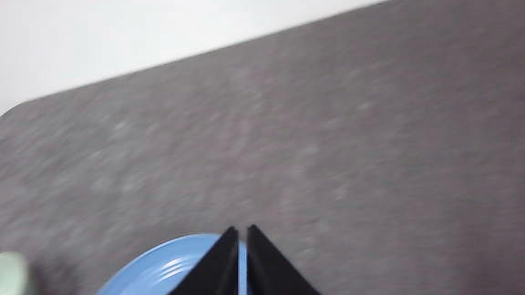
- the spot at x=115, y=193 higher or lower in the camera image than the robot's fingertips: Higher.
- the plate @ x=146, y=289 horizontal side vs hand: Left.
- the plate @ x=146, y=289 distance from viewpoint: 39.5 cm.
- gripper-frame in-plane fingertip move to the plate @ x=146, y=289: Left: 9.1 cm, then down: 20.4 cm.
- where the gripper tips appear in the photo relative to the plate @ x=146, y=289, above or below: Above.
